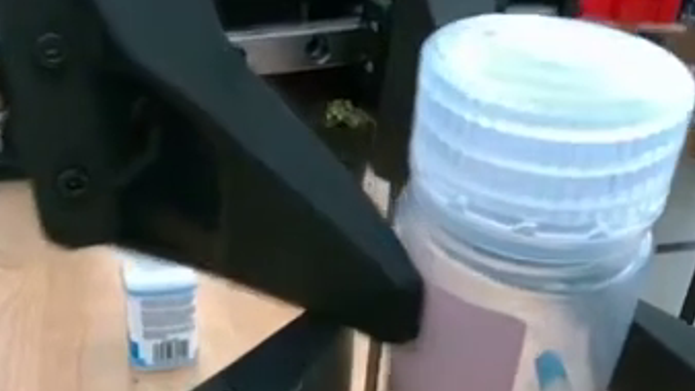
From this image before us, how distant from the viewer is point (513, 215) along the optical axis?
0.240ft

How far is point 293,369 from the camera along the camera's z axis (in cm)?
7.7

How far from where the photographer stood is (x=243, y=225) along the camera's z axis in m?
0.101

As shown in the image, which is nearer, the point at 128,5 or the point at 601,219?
the point at 601,219

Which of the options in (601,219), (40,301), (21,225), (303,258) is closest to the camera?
(601,219)

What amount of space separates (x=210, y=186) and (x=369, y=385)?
224mm

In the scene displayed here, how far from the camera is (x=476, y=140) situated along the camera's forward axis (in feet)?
0.237

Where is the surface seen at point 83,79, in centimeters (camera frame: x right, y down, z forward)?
(-4.1, -1.8, 10.9)

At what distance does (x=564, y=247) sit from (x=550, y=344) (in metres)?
0.013

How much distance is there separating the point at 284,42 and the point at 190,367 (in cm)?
29.4

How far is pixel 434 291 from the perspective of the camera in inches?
3.24

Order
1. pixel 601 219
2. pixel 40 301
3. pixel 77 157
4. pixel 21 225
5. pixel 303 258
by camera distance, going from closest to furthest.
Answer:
pixel 601 219
pixel 303 258
pixel 77 157
pixel 40 301
pixel 21 225

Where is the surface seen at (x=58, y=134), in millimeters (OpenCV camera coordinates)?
(-47, -10, 113)

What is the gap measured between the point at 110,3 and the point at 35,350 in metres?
0.351

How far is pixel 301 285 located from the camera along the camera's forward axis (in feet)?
0.313

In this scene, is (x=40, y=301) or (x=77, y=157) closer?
(x=77, y=157)

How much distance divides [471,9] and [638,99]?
0.067 metres

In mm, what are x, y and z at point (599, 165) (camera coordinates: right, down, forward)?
(27, -3, 69)

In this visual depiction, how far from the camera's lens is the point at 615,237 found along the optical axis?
2.93 inches

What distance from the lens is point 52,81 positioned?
0.355 feet

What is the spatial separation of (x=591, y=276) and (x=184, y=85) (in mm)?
63

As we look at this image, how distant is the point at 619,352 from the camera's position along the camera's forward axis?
88 mm

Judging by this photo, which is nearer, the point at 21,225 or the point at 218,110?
the point at 218,110
